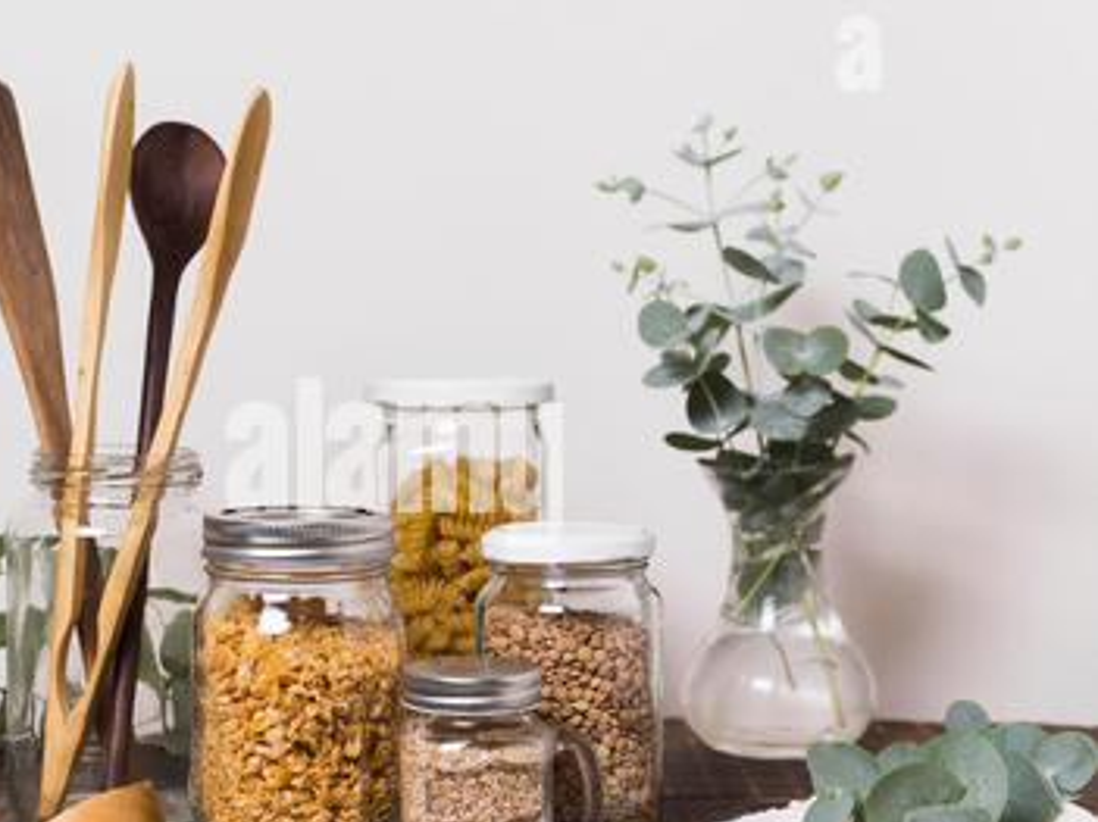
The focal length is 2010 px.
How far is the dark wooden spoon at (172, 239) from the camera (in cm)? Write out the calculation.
Edges: (205, 133), (105, 782)
True size across the view ~ 33.3 cm
Apparent size = sqrt((205 - 105)**2 + (782 - 133)**2) = 657 px
Distance from the camera = focal length * true size / apparent size = 2010 * 33.3 / 657 = 101.9 cm
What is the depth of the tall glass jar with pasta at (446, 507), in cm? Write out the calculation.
Edges: (437, 377), (465, 654)
True size across the view ~ 14.8 cm
Apparent size = sqrt((465 - 437)**2 + (654 - 377)**2) = 278 px
Distance from the camera = focal length * true size / apparent size = 2010 * 14.8 / 278 = 107.0 cm
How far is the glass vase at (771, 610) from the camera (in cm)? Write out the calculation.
Edges: (745, 472), (737, 757)
True size across the view ~ 16.7 cm
Apparent size = sqrt((745 - 737)**2 + (757 - 472)**2) = 285 px
Distance from the camera = focal length * true size / apparent size = 2010 * 16.7 / 285 = 117.8 cm
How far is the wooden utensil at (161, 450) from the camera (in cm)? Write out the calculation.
Edges: (270, 94), (42, 819)
True size across the view ~ 37.0 cm
Apparent size = sqrt((270 - 42)**2 + (819 - 94)**2) = 760 px
Distance from the camera = focal length * true size / apparent size = 2010 * 37.0 / 760 = 97.9 cm
